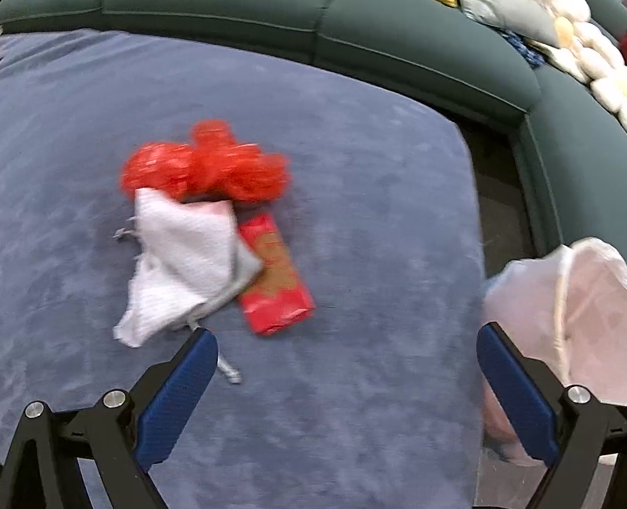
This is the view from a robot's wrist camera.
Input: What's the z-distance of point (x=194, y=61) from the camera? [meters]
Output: That's 0.395 meters.
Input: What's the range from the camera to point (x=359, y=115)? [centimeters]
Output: I'd estimate 40.4 centimeters.
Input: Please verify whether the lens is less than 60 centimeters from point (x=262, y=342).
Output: Yes.
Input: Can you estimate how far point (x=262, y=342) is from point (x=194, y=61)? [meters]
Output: Approximately 0.392 meters.
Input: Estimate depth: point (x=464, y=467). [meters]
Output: 0.234 meters, roughly.
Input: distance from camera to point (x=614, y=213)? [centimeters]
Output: It's about 54.2 centimeters away.
